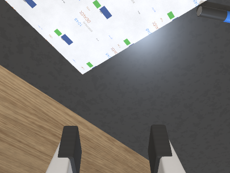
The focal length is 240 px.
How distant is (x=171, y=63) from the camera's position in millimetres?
379

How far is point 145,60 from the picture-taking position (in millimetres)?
374

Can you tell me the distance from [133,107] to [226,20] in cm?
21.9

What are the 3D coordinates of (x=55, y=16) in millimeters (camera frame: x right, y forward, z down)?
(-82, 323, -97)

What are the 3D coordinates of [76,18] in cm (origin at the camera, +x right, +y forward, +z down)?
(-5.4, 32.5, -9.5)

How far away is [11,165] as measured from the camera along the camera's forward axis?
1.97m

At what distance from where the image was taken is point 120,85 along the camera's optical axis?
0.41 meters

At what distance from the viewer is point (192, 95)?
1.403 ft

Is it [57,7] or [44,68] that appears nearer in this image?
[57,7]

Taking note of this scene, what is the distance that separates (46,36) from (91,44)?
0.220ft

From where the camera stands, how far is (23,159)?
1.91 m

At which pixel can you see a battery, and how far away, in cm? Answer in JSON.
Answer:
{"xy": [217, 14], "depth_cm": 30.8}

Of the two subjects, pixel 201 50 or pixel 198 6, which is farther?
pixel 201 50

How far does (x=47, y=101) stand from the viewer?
146.3 centimetres

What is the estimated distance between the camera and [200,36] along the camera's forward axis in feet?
1.13

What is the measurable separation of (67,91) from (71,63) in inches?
2.51

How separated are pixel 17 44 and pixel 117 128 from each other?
0.836ft
